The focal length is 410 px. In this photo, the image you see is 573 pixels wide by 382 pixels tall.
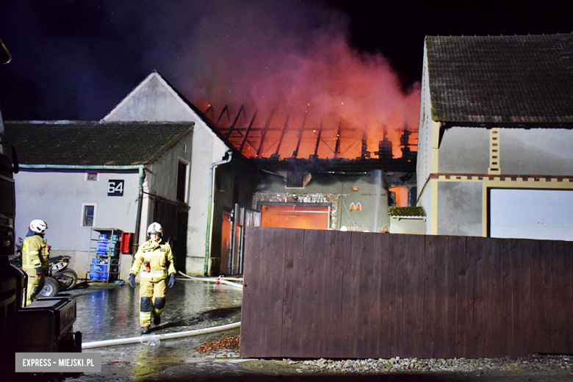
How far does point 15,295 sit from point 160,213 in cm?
1136

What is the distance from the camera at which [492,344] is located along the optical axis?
17.9ft

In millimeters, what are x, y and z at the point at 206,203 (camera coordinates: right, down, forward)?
(-3252, 524, 16828)

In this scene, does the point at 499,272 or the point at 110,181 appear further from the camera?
the point at 110,181

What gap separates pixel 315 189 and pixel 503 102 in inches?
415

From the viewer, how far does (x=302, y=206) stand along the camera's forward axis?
68.1 feet

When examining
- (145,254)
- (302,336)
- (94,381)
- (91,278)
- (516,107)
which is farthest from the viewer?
(91,278)

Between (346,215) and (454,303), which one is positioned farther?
(346,215)

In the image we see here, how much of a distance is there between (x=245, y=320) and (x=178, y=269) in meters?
11.8

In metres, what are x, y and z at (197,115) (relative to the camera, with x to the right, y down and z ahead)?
(-3.78, -3.19, 17.45)

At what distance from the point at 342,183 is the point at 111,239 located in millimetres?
11099

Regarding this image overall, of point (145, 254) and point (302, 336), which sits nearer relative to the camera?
point (302, 336)

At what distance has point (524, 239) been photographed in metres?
5.70

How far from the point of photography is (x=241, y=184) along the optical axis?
1981cm

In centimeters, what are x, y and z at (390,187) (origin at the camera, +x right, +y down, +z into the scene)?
(506, -16, 2006)

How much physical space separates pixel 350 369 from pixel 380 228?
14885 millimetres

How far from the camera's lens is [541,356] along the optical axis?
5.46 metres

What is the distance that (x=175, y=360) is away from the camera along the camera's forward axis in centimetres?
523

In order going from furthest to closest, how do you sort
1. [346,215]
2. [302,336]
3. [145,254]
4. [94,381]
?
[346,215]
[145,254]
[302,336]
[94,381]

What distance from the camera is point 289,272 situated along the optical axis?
533 centimetres

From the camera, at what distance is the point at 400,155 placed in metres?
21.3

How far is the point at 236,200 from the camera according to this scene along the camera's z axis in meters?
19.2

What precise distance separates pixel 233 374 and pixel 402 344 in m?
2.22
